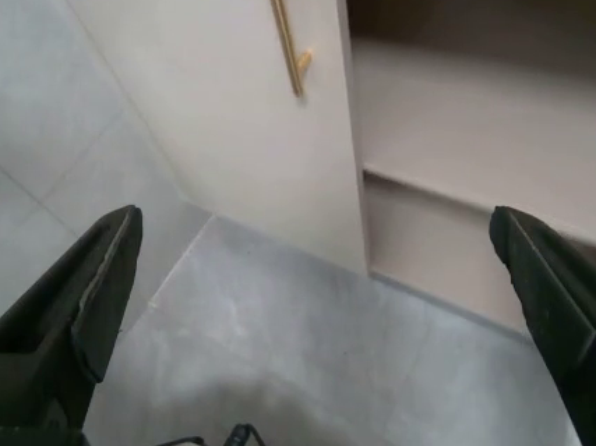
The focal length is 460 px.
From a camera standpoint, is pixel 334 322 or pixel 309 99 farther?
pixel 334 322

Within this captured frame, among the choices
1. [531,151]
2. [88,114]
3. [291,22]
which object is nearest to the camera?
[291,22]

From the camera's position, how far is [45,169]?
0.688 m

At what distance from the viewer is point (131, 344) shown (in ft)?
3.180

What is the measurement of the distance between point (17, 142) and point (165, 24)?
0.301 metres

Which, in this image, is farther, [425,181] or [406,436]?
[406,436]

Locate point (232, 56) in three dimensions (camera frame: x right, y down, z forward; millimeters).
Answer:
(-71, -180, 494)

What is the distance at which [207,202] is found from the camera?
937 millimetres

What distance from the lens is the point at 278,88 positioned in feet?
1.638

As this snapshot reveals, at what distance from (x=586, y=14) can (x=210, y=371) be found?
0.868 m

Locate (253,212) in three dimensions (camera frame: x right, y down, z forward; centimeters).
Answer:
(-8.3, -1.9, 85.3)

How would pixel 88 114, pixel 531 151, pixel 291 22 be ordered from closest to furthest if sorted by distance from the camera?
1. pixel 291 22
2. pixel 531 151
3. pixel 88 114

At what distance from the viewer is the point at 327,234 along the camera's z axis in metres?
0.765

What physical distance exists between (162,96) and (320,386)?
580mm

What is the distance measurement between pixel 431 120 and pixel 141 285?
68.3 cm

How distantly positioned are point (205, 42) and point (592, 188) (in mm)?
453

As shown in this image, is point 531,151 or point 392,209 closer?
point 531,151

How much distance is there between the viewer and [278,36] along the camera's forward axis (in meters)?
0.427

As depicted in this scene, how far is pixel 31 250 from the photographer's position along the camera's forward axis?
714 mm

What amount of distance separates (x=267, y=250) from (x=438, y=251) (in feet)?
1.276

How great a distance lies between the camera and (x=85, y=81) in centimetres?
69.7

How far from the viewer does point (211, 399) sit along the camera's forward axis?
88.2cm

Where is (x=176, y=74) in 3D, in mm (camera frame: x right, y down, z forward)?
(-157, -192, 589)
